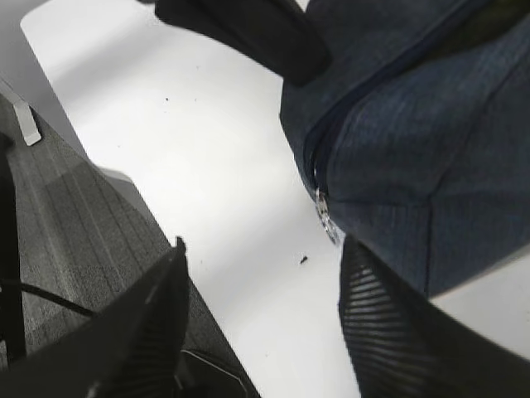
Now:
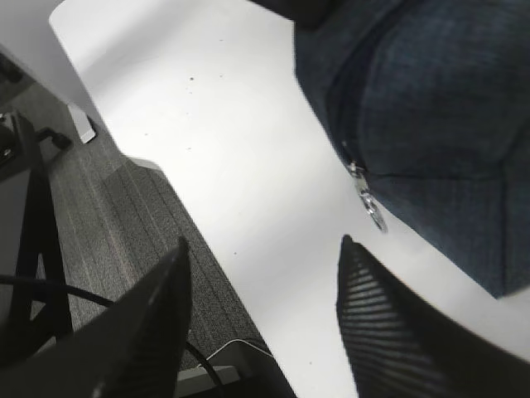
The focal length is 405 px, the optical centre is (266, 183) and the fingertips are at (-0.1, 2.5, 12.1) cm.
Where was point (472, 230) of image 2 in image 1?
[405, 245]
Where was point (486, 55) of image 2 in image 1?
[424, 128]
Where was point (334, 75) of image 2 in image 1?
[313, 124]
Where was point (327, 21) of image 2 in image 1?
[310, 83]
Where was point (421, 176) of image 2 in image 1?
[370, 202]
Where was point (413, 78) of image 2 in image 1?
[373, 136]
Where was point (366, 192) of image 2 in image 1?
[325, 213]
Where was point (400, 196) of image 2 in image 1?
[352, 217]
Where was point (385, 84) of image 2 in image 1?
[352, 138]
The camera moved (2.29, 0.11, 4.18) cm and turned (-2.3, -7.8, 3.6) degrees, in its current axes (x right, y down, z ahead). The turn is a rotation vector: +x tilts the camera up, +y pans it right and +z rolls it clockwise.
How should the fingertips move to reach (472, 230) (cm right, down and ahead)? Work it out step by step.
In image 1: (405, 245)
Lens distortion: small
Corrected for the turn = (405, 245) rotated by (2.3, 7.8, -3.6) degrees = (473, 221)
Shift in y = 221 - 230 = -9 px, too small to triangulate
Estimated depth ≈ 18.3 cm
Right of the camera = (x - centre x) × depth / focal length = (472 - 266) × 18.3 / 405 = 9.3 cm
Down from the camera = (y - centre y) × depth / focal length = (230 - 183) × 18.3 / 405 = 2.1 cm
Offset = (right, down, depth) - fingertips = (9.3, 2.1, 18.3) - (-0.1, 2.5, 12.1) = (9.4, -0.4, 6.2) cm
Between the fingers? no
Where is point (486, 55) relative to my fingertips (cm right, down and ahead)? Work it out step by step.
In image 1: (424, 128)
Lens distortion: small
Corrected for the turn = (424, 128) rotated by (2.3, 7.8, -3.6) degrees = (488, 95)
Shift in y = 95 - 55 = 40 px
Pixels from centre = 95 - 183 = -88 px
Depth = (focal length × move down - pixels from centre × move ahead) / shift = (405 × 0.11 - (-88) × 4.18) / 40 = (44.55 - (-367.84)) / 40 = 412.39 / 40 = 10.3 cm
Right of the camera = (x - centre x) × depth / focal length = (486 - 266) × 10.3 / 405 = 5.6 cm
Down from the camera = (y - centre y) × depth / focal length = (55 - 183) × 10.3 / 405 = -3.3 cm
Offset = (right, down, depth) - fingertips = (5.6, -3.3, 10.3) - (-0.1, 2.5, 12.1) = (5.7, -5.8, -1.8) cm
Between the fingers? no
